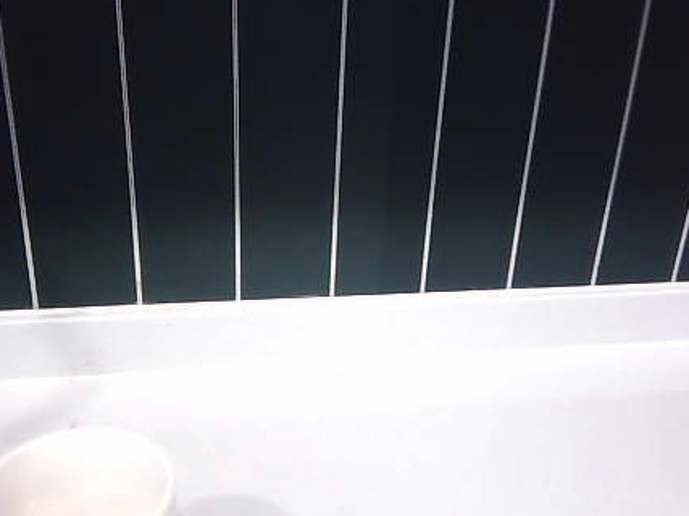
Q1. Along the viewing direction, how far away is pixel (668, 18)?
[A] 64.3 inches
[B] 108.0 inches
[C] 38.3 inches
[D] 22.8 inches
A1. D

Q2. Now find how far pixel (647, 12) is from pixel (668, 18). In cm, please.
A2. 1.9 centimeters

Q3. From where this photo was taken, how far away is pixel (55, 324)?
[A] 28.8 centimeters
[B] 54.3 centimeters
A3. B

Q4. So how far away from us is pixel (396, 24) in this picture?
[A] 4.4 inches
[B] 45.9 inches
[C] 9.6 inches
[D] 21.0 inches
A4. D

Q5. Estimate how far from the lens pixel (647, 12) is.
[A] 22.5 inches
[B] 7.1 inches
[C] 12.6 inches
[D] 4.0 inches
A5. A

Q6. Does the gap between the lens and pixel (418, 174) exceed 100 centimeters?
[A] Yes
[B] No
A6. B

